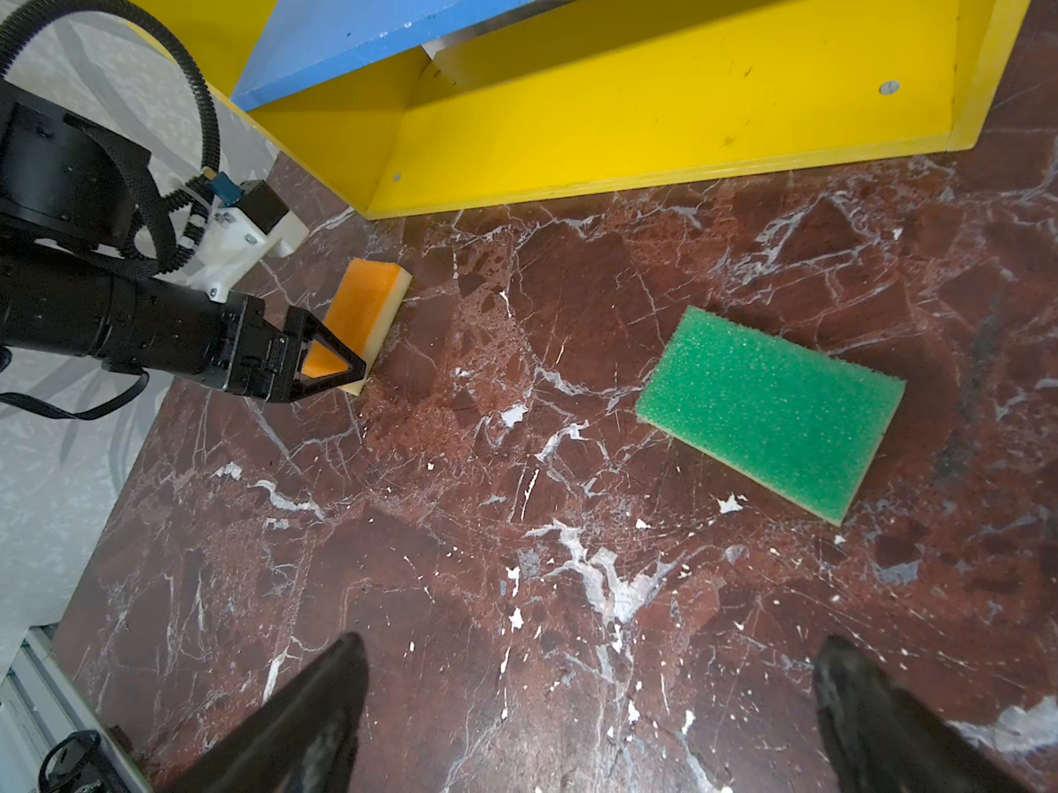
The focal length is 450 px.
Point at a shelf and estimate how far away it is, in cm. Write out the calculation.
Position in the image: (653, 137)
Opposite edges: (237, 109), (989, 109)
Apparent size = 989 - 237 = 752 px
Real size ~ 51.5 cm
Distance = focal length * real size / apparent size = 450 * 51.5 / 752 = 30.8 cm
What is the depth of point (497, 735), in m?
0.25
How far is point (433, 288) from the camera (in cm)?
40.3
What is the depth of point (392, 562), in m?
0.33
